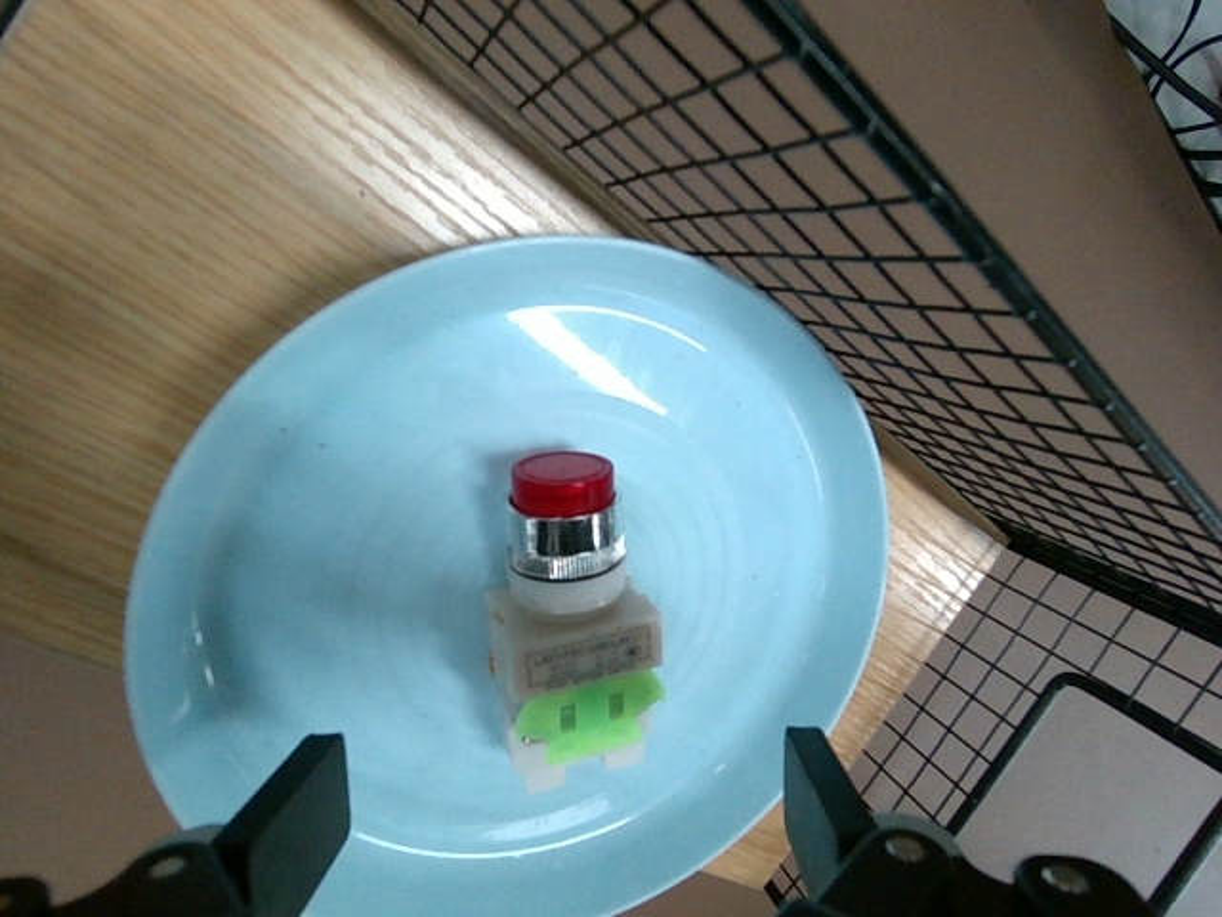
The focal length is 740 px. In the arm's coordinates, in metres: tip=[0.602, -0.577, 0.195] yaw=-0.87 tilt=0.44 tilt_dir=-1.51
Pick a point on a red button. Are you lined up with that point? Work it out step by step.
Red button: pixel (564, 619)
Spot straight below the gripper: (561, 727)
Error right in the image ≈ 0.003 m
Error up in the image ≈ 0.025 m
Image right, in the arm's axes = (cos(yaw), sin(yaw)) = (cos(-0.87), sin(-0.87)) = (0.645, -0.764)
Image up, in the arm's axes = (-sin(yaw), cos(yaw)) = (0.764, 0.645)
Move = error right × image right + error up × image up = 0.003 × (0.645, -0.764) + 0.025 × (0.764, 0.645) = (0.021, 0.014) m
Goal = tip + move = (0.602, -0.577) + (0.021, 0.014) = (0.623, -0.563) m
Length of the move = √(0.021² + 0.014²) = 0.025 m
Lined up (within 0.02 m)? 0.025 ≥ 0.02, so no
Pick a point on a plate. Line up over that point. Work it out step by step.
Plate: pixel (346, 497)
Spot straight below the gripper: (561, 727)
Error right in the image ≈ -0.040 m
Error up in the image ≈ 0.052 m
Image right, in the arm's axes = (cos(yaw), sin(yaw)) = (cos(-0.87), sin(-0.87)) = (0.645, -0.764)
Image up, in the arm's axes = (-sin(yaw), cos(yaw)) = (0.764, 0.645)
Move = error right × image right + error up × image up = -0.040 × (0.645, -0.764) + 0.052 × (0.764, 0.645) = (0.014, 0.064) m
Goal = tip + move = (0.602, -0.577) + (0.014, 0.064) = (0.616, -0.513) m
Length of the move = √(0.014² + 0.064²) = 0.066 m
Lined up to begin with (within 0.02 m)? 0.066 ≥ 0.02, so no
